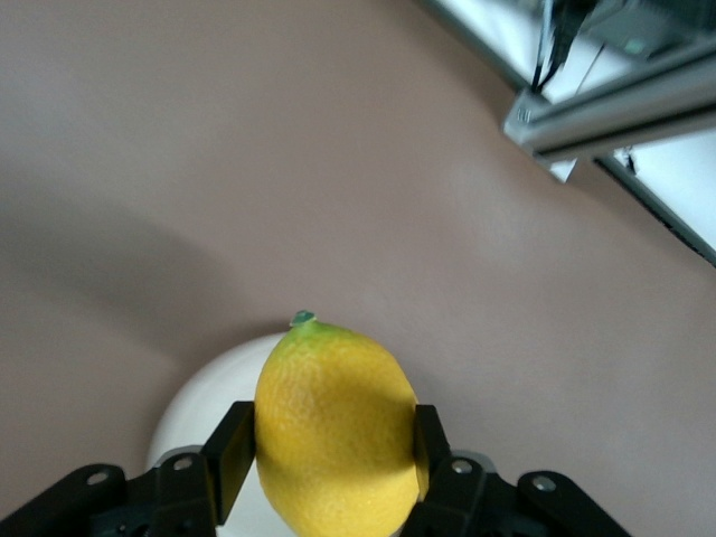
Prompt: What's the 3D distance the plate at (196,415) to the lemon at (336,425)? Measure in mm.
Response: 205 millimeters.

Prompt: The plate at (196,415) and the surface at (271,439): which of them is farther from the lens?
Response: The plate at (196,415).

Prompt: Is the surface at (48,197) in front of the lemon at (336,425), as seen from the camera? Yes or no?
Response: No.

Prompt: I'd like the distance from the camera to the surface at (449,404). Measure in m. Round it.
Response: 0.37 meters.

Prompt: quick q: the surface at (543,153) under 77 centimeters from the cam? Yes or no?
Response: Yes.

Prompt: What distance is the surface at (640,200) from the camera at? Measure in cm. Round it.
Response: 42 centimeters.

